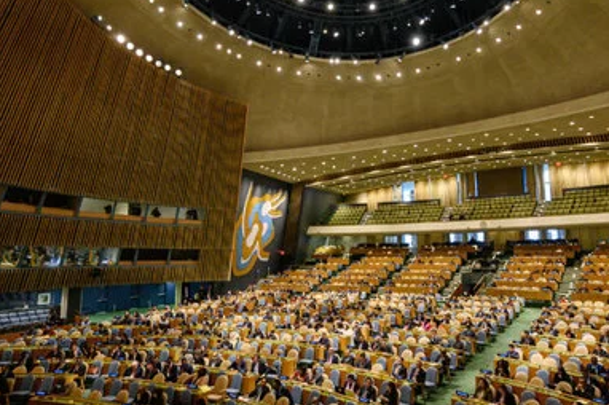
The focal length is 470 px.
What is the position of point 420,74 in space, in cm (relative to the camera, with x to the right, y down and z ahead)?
(507, -556, 2004)

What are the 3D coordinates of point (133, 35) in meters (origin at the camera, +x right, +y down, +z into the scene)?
(-6.18, -6.10, 17.80)

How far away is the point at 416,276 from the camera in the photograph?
24.8 meters

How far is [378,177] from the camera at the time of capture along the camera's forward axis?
33345mm

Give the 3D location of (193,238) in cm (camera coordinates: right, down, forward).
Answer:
(-443, 146, 1959)

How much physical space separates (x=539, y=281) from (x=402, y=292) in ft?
21.6

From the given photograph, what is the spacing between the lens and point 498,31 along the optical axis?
16539 millimetres

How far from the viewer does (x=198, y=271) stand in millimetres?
19849

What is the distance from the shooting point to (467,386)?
10550mm

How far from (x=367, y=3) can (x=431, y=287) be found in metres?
13.4

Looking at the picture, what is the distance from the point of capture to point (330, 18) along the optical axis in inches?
736

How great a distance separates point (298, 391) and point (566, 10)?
1448 centimetres

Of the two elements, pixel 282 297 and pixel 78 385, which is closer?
pixel 78 385

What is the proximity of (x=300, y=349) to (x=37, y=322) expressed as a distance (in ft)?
43.7

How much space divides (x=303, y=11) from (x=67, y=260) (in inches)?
485

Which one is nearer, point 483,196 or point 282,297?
point 282,297

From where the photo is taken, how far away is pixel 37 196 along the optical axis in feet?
47.0

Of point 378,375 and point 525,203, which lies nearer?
point 378,375

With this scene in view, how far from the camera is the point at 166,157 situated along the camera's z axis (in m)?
18.0

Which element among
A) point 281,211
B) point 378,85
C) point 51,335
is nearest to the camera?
point 51,335

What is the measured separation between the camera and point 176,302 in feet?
78.8

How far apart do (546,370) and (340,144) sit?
17959 mm

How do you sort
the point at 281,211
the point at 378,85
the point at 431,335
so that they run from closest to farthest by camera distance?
1. the point at 431,335
2. the point at 378,85
3. the point at 281,211
